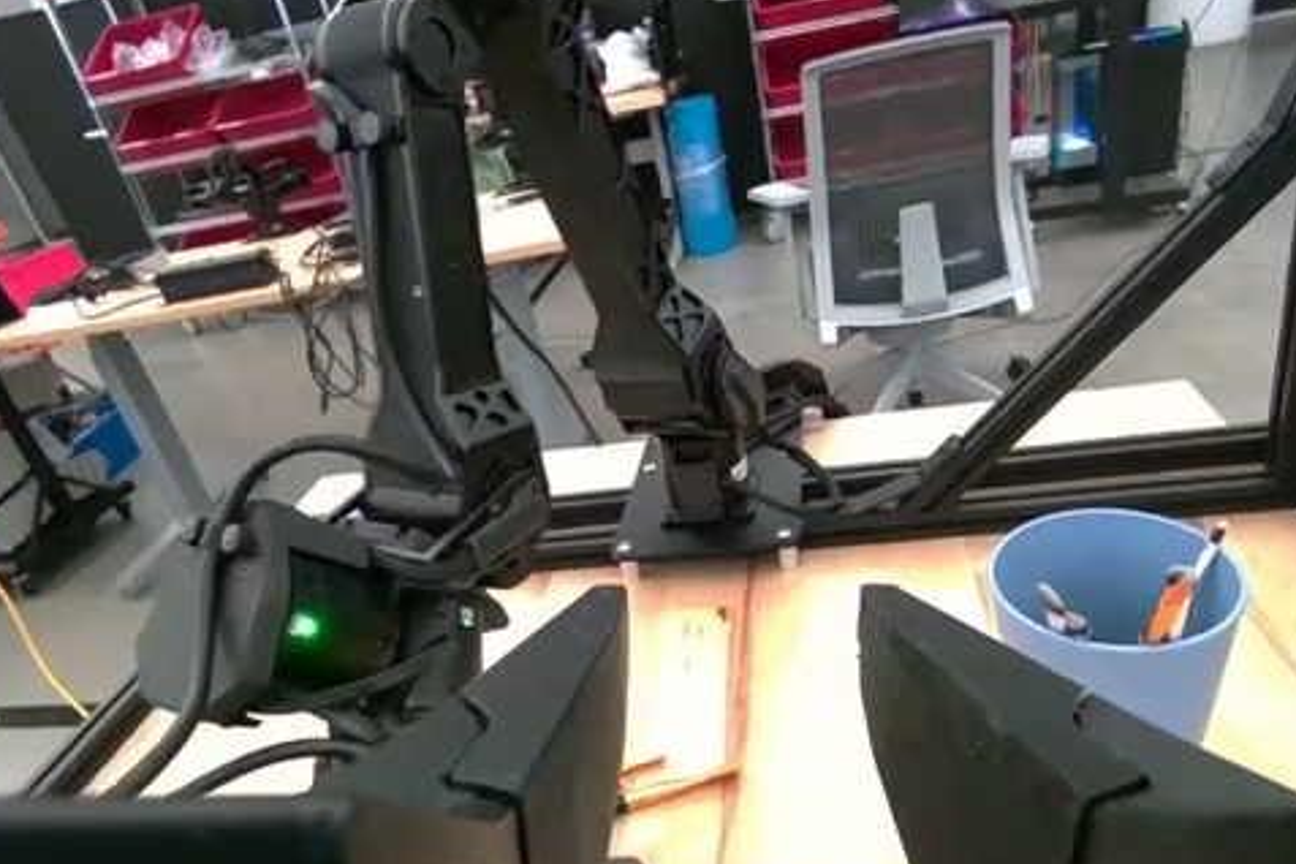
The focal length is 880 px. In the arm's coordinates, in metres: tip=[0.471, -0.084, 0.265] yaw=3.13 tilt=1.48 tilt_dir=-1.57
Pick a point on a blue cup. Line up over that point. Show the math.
Blue cup: pixel (1104, 552)
Going straight down, the gripper lands: below the image
Offset right in the image ≈ 0.147 m
Offset up in the image ≈ 0.226 m
Image right, in the arm's axes = (cos(yaw), sin(yaw)) = (cos(3.13), sin(3.13)) = (-1.000, 0.012)
Image up, in the arm's axes = (-sin(yaw), cos(yaw)) = (-0.012, -1.000)
Move = offset right × image right + offset up × image up = 0.147 × (-1.000, 0.012) + 0.226 × (-0.012, -1.000) = (-0.150, -0.224) m
New position = tip + move = (0.471, -0.084) + (-0.150, -0.224) = (0.321, -0.308) m
Length of the move = √((-0.150)² + (-0.224)²) = 0.270 m
Lined up before moving (within 0.02 m)? 0.270 ≥ 0.02, so no
